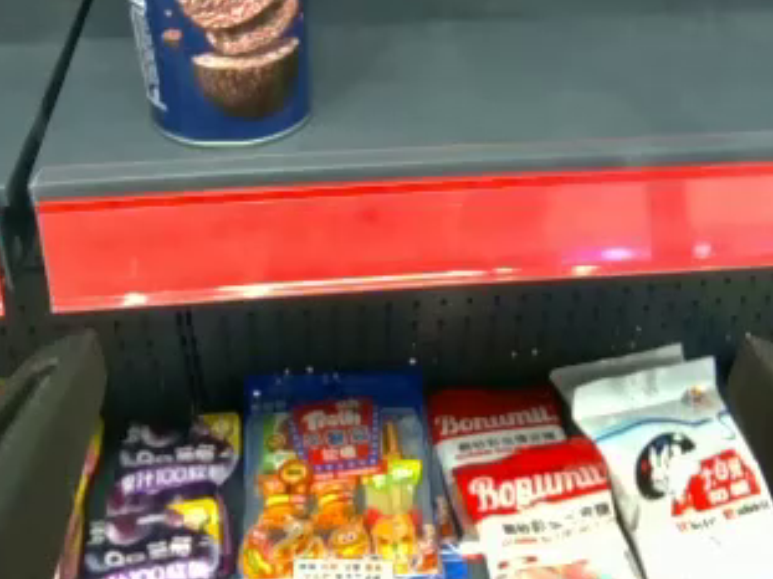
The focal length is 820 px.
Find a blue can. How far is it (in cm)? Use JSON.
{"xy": [219, 38], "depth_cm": 28.6}
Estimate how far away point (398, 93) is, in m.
0.348
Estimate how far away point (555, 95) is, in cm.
34.8
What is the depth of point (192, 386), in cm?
76.0
